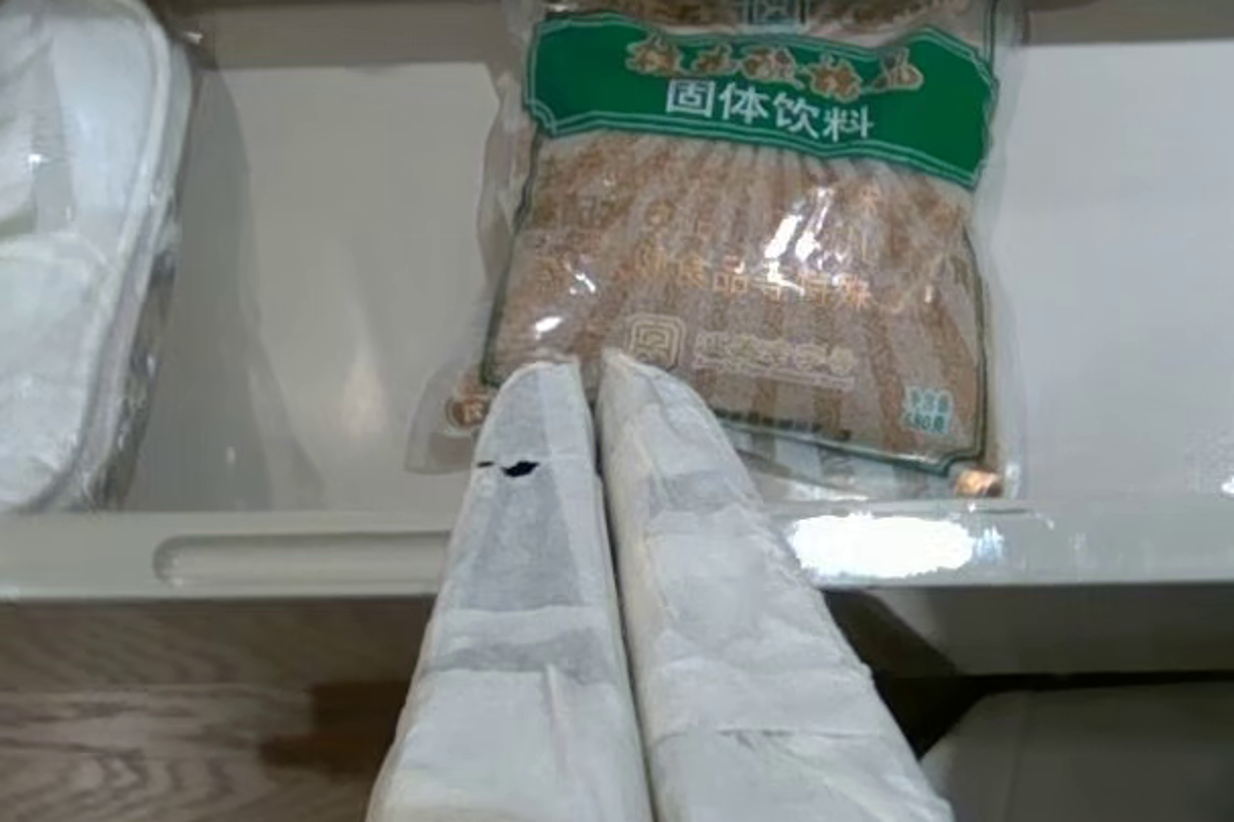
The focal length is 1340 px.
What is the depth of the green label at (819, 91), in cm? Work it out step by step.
Real size: about 18.9 cm
Opposite edges: (530, 56), (989, 113)
Size in the image = sqrt((989 - 530)^2 + (113 - 56)^2) = 463 px
Distance from the camera = focal length * real size / size in the image = 1340 * 18.9 / 463 = 54.7 cm
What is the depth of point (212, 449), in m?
0.55
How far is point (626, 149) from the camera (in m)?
0.53
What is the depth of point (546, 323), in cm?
51.1
